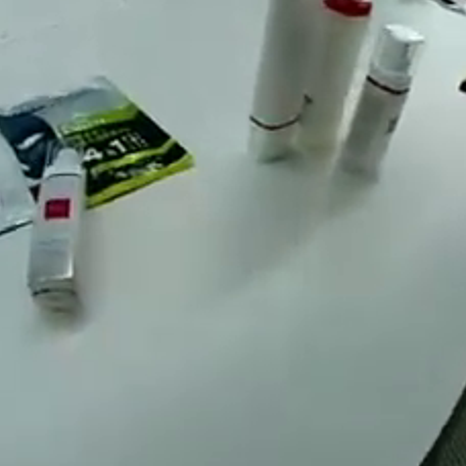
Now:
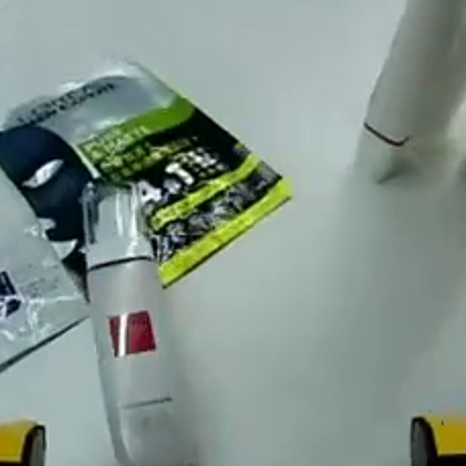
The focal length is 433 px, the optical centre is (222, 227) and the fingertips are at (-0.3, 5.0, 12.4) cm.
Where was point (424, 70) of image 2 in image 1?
[282, 70]
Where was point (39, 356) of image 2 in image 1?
[4, 238]
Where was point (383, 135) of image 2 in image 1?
[260, 122]
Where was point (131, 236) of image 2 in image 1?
[73, 166]
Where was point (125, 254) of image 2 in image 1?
[65, 171]
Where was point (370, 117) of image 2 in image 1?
[254, 111]
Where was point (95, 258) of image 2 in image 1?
[48, 173]
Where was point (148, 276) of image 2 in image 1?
[76, 184]
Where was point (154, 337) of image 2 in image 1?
[69, 212]
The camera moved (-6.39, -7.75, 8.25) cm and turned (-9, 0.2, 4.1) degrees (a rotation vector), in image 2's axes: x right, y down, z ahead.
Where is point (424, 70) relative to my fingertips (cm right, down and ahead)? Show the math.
In image 1: (282, 70)
Lens distortion: too large to triangulate
Depth by eye ≈ 17.5 cm
Right of the camera ≈ 9.3 cm
Down from the camera ≈ -7.2 cm
From the fingertips = (right, down, depth) - fingertips = (9.3, -7.2, 17.5) - (-0.3, 5.0, 12.4) = (9.6, -12.2, 5.1) cm
Between the fingers? no
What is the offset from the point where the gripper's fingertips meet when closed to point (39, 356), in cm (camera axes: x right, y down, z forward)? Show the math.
In image 1: (4, 238)
Lens distortion: large, but it mostly cancels out here
Without the rotation = (4, 238) rotated by (9, -0.2, -4.1) degrees = (0, 185)
Parallax in y = 185 - 356 = -171 px
Pixels from centre = 185 - 227 = -42 px
Depth = (focal length · move down - pixels from centre · move ahead) / parallax = (433 · (-7.75) - (-42) · 8.25) / (-171) = (-3355.75 - (-346.5)) / (-171) = -3009.25 / (-171) = 17.6 cm
Right of the camera ≈ -8.2 cm
Down from the camera ≈ 5.8 cm
From the fingertips = (right, down, depth) - fingertips = (-8.2, 5.8, 17.6) - (-0.3, 5.0, 12.4) = (-7.9, 0.8, 5.2) cm
Between the fingers? no
